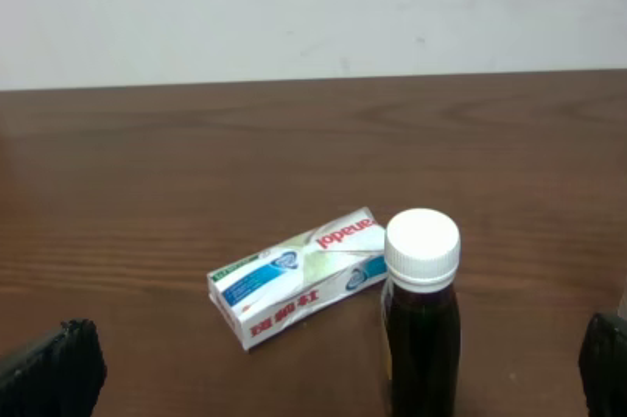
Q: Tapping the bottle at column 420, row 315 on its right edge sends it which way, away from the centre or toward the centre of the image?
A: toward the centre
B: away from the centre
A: A
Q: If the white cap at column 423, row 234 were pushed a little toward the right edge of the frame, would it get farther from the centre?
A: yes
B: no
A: A
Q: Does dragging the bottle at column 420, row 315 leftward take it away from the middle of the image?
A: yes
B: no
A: B
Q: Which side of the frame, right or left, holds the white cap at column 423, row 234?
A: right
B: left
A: A
